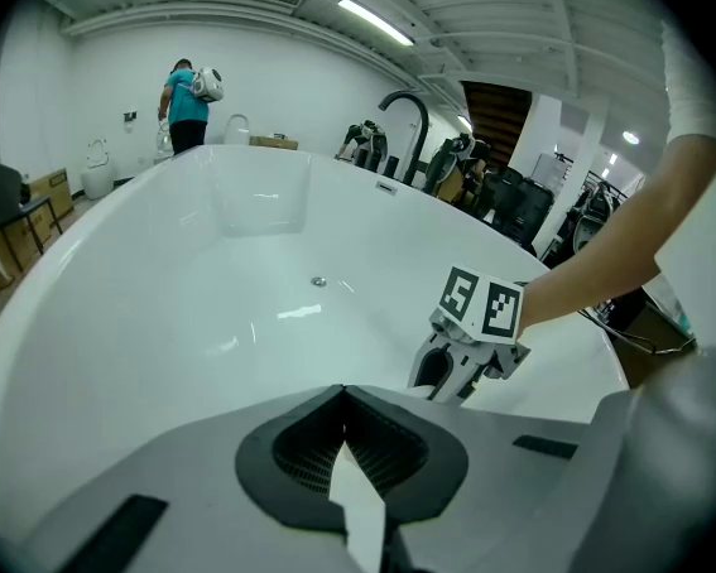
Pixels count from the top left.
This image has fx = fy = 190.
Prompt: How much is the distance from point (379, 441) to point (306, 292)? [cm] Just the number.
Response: 68.1

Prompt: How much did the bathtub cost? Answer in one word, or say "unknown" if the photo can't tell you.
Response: Unknown

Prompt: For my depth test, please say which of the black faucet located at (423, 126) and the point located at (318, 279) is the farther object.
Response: point located at (318, 279)

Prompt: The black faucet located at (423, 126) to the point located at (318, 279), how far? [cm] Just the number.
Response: 68.5

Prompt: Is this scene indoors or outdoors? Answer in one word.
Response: Indoors

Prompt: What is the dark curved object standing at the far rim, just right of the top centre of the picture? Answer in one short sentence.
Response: It is a black faucet.

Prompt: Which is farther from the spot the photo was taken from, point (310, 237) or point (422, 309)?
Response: point (310, 237)

